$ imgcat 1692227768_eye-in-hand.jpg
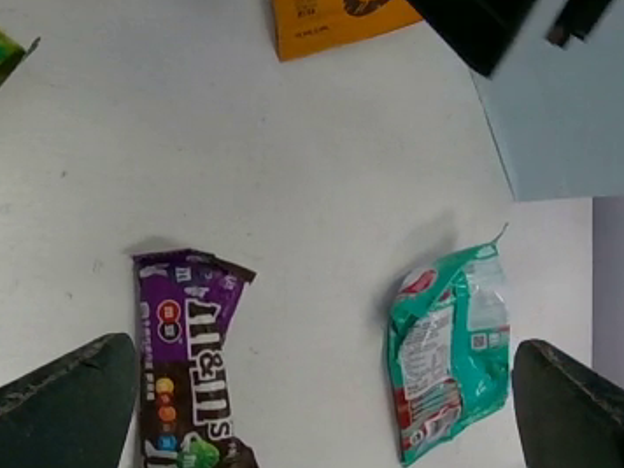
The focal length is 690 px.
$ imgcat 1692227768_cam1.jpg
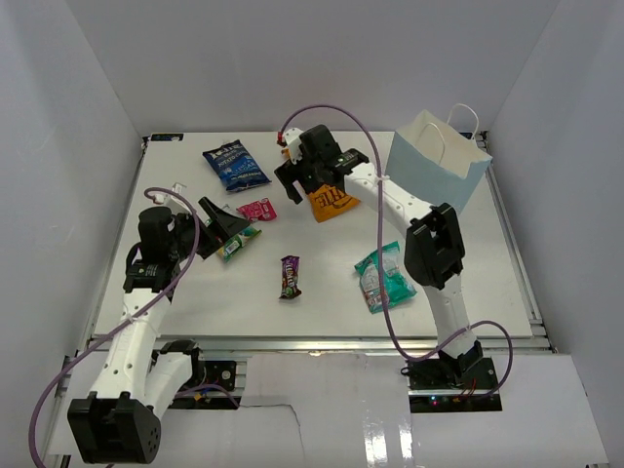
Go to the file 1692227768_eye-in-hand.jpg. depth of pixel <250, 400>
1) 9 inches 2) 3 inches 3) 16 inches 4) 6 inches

3

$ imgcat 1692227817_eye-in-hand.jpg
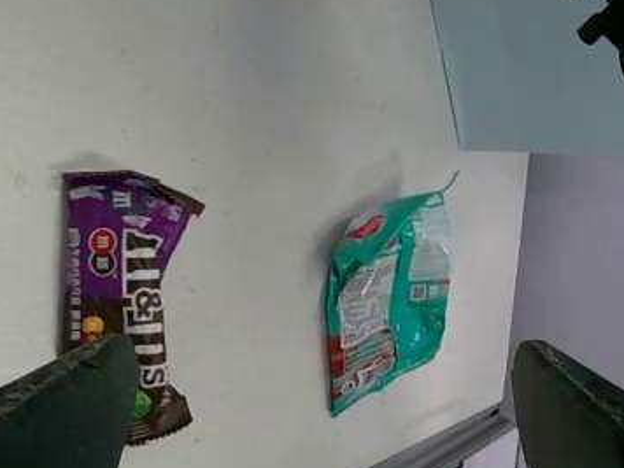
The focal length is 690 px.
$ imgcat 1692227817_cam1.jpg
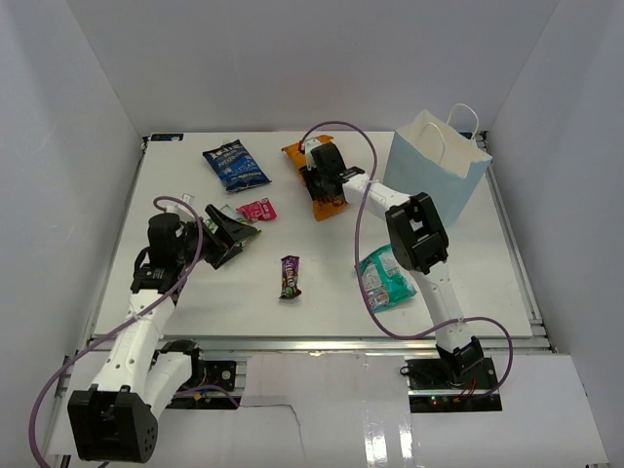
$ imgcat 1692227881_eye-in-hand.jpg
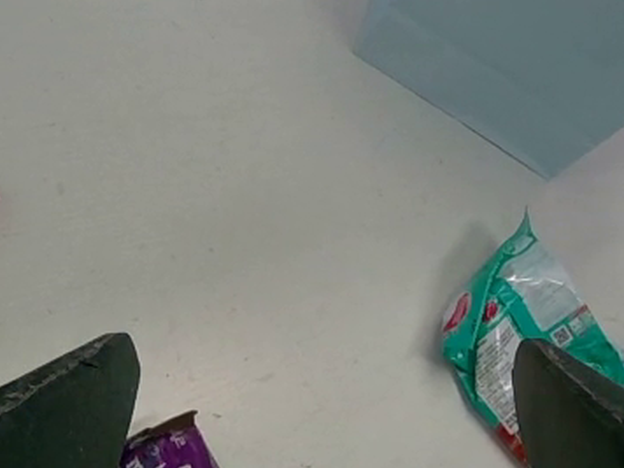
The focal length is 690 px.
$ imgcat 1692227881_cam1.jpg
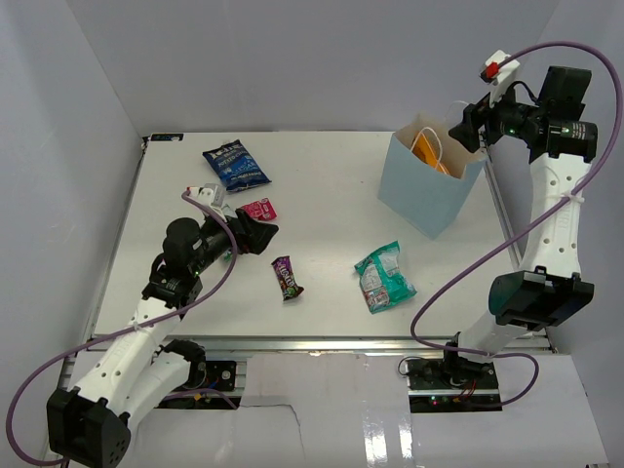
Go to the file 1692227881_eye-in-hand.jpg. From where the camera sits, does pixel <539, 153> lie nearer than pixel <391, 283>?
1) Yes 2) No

2

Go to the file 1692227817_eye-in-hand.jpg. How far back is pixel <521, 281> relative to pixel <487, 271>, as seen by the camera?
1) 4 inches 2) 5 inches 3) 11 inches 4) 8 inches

2

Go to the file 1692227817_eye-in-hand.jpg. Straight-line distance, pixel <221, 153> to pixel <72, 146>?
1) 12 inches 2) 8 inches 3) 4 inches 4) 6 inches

3

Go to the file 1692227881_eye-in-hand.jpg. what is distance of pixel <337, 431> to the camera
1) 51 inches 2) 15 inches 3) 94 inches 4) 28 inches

2

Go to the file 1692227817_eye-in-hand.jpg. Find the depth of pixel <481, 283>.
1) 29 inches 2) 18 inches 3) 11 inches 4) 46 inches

1

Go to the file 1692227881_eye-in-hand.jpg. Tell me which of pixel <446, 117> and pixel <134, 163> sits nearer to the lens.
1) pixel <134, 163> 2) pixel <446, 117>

1

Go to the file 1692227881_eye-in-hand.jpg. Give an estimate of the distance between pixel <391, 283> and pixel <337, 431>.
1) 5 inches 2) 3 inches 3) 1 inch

1

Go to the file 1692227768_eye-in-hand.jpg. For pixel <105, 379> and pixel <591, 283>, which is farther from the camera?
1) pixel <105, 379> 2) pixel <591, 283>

2

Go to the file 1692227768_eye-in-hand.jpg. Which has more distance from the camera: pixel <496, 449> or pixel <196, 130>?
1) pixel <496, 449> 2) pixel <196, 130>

1

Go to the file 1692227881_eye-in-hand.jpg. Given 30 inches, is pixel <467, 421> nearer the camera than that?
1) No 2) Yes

2

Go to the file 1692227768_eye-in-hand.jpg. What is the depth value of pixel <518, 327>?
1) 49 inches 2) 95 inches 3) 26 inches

3

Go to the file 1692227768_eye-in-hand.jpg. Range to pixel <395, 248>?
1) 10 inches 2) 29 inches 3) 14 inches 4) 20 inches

4

